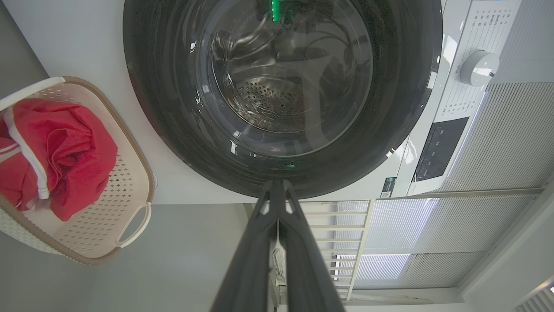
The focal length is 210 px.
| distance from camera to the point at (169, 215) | 76.6 centimeters |
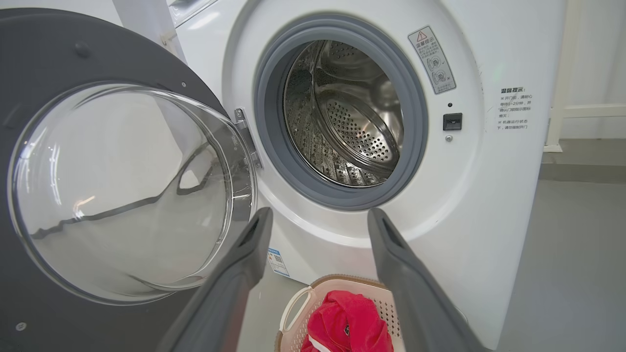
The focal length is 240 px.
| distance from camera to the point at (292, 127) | 56.0 centimeters |
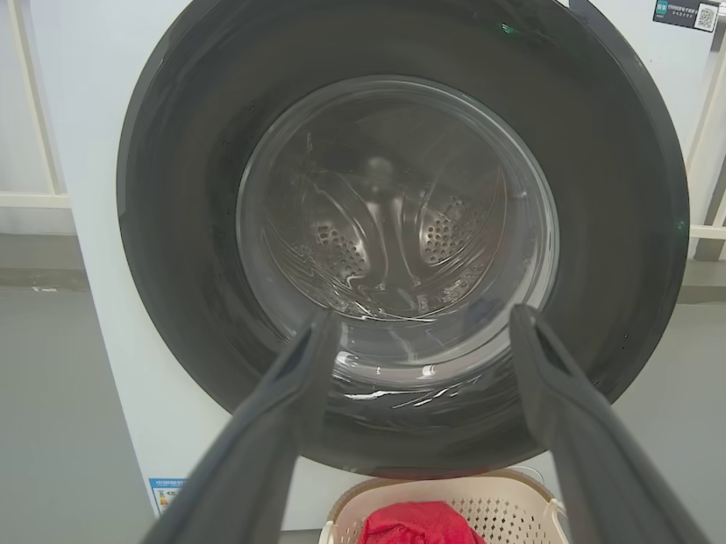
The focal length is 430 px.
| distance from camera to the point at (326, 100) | 37.9 centimeters |
